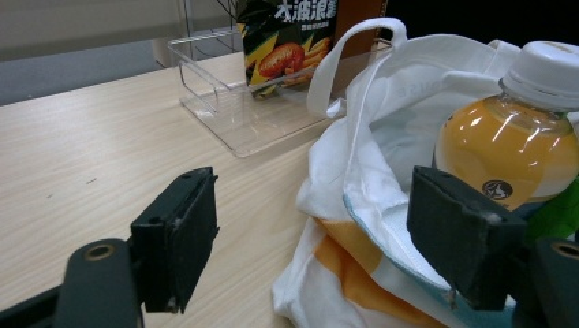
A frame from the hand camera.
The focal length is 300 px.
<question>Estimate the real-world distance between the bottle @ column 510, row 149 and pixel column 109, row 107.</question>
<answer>Around 412 millimetres, point to point.</answer>
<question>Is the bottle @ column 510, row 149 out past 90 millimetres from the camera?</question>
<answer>yes</answer>
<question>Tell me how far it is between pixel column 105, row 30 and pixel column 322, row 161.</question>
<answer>Looks like 1519 millimetres.</answer>
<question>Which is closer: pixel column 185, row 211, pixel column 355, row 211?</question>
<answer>Should be pixel column 185, row 211.</answer>
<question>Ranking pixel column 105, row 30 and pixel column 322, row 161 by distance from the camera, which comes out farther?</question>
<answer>pixel column 105, row 30</answer>
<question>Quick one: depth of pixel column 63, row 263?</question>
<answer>Around 212 millimetres.</answer>
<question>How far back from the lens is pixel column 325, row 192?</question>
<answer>I'd estimate 190 millimetres.</answer>
